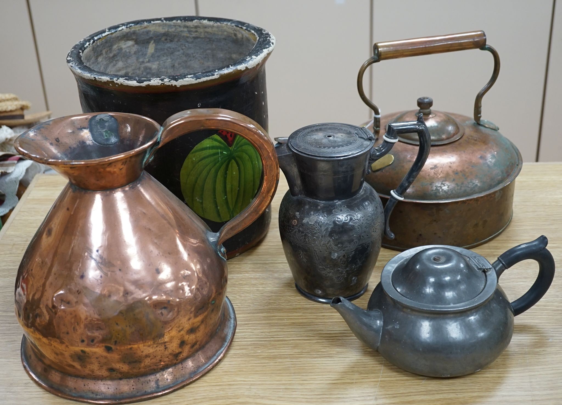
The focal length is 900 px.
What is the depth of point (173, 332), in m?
0.986
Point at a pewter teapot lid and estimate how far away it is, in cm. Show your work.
Location: (438, 278)
Edges: (381, 277), (497, 279)
Apparent size = √((497 - 381)² + (279 - 277)²) = 116 px
Physical size ≈ 12.6 cm
Distance = focal length × physical size / apparent size = 900 × 12.6 / 116 = 97.8 cm
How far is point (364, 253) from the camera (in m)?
1.100
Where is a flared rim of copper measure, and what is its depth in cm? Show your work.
Location: (91, 161)
Edges: (16, 148), (158, 134)
Apparent size = √((158 - 16)² + (148 - 134)²) = 143 px
Physical size ≈ 14.9 cm
Distance = focal length × physical size / apparent size = 900 × 14.9 / 143 = 93.8 cm
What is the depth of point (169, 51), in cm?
132.9
